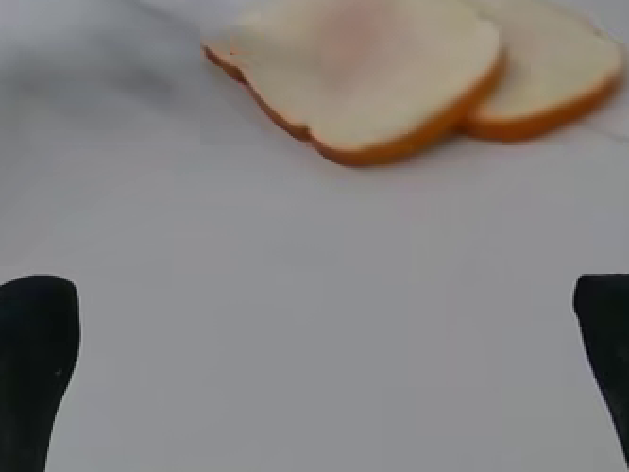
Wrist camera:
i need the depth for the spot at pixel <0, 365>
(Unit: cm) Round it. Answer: 7 cm
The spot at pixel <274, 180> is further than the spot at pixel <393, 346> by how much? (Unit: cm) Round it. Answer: 7 cm
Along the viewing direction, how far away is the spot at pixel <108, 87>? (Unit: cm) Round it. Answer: 37 cm
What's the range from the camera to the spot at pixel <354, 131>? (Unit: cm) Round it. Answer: 33 cm
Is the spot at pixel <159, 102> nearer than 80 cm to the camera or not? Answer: yes
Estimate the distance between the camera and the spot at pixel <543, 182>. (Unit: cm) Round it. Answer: 31 cm
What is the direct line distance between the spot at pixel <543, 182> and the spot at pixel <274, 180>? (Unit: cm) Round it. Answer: 11 cm
